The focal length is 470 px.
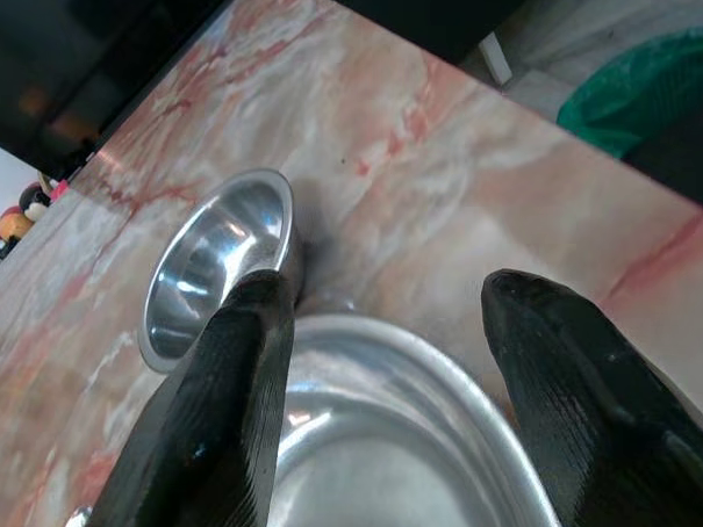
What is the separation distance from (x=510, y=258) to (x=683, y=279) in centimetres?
5.8

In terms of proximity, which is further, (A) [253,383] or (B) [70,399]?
(B) [70,399]

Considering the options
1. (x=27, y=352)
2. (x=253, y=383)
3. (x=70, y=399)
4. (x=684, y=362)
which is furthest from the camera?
(x=27, y=352)

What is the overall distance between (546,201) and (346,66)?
0.768ft

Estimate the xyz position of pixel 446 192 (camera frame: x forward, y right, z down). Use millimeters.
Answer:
(226, 46, -34)

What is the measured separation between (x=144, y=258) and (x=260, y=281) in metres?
0.372

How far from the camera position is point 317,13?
1.540 feet

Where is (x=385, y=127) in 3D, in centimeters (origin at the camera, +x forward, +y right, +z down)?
(28.6, 2.1, -8.3)

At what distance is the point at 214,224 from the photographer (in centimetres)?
27.9

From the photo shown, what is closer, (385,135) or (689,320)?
(689,320)

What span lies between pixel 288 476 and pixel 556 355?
157 mm

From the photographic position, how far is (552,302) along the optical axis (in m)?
0.077

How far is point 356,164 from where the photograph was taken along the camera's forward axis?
28.5 centimetres

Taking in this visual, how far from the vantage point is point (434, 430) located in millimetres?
163

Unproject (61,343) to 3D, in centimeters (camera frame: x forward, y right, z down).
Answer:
(45.9, -28.4, 7.8)

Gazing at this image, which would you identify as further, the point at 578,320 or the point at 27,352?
the point at 27,352

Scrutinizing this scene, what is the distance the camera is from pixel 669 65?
2.705ft

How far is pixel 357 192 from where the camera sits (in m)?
0.269

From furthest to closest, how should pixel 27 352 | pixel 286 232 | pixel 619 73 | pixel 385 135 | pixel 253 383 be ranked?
pixel 619 73, pixel 27 352, pixel 385 135, pixel 286 232, pixel 253 383

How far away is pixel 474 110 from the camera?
0.243 meters

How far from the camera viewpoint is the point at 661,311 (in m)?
0.142

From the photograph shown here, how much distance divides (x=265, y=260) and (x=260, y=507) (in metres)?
0.202
